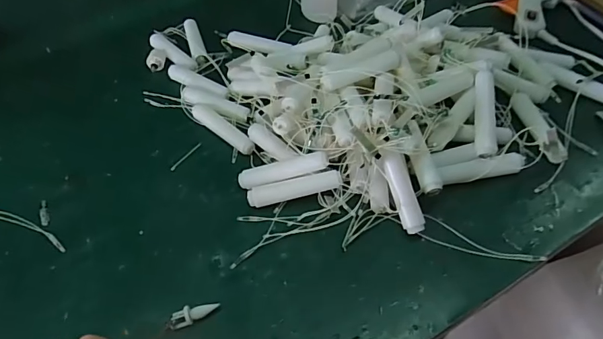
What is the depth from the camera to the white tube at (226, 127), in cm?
48.0
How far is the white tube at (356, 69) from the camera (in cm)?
44.9
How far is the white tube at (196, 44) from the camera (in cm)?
58.0
